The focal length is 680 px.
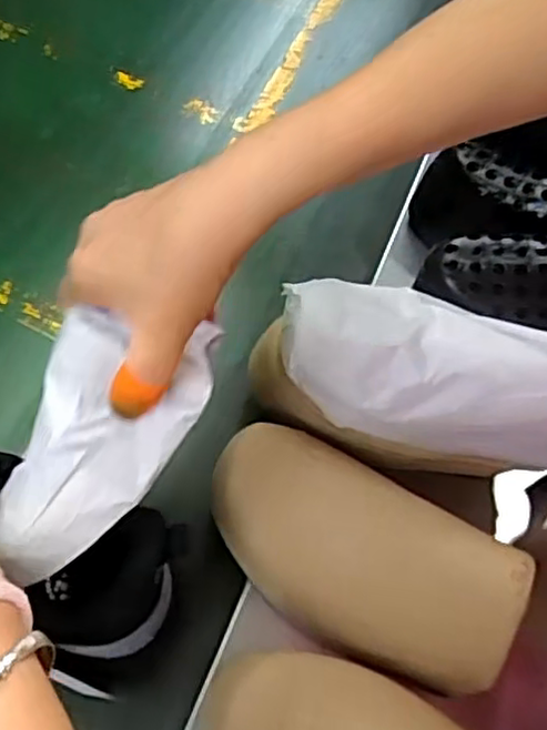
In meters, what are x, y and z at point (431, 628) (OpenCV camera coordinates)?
(0.085, 0.147, 0.458)

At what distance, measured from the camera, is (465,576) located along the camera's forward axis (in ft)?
1.461

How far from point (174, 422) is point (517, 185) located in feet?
1.246

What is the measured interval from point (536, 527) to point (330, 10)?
0.612 metres

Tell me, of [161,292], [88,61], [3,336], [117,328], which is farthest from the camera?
[88,61]

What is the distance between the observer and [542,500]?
58.3 centimetres

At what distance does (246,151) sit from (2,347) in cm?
37.3

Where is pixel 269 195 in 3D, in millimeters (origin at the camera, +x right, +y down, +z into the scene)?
(-2, -72, 283)

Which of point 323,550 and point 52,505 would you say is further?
point 323,550

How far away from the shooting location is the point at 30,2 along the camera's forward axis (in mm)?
749

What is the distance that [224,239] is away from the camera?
0.289m

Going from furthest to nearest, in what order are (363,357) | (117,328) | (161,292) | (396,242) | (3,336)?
1. (396,242)
2. (3,336)
3. (363,357)
4. (117,328)
5. (161,292)

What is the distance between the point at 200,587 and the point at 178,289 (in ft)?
0.917

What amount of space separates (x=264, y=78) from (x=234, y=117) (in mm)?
79

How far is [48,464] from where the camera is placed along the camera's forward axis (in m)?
0.344

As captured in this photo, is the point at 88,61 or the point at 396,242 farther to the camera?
the point at 88,61

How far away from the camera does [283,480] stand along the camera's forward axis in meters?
0.476

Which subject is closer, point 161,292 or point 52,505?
point 161,292

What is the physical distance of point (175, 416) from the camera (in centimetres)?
33.8

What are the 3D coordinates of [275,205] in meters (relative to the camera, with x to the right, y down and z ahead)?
(0.000, -0.068, 0.285)

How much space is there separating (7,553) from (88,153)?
451mm

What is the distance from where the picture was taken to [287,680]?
441 mm

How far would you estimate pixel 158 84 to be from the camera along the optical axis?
0.717 metres
